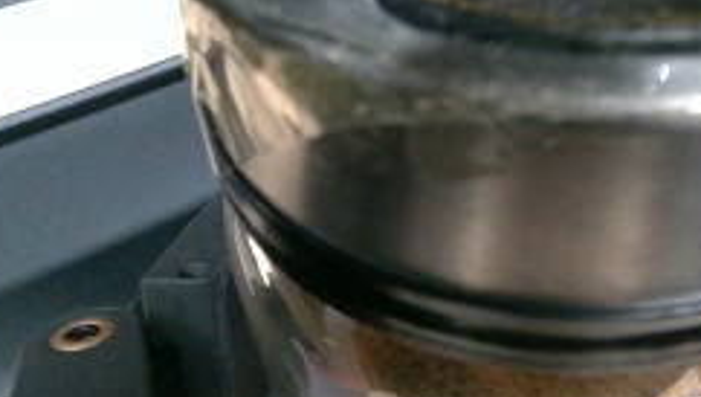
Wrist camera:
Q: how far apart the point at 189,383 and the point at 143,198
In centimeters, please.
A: 13.5
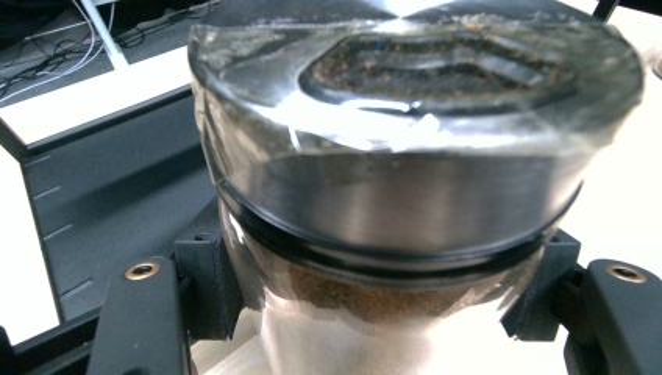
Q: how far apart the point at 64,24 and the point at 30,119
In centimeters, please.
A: 179.9
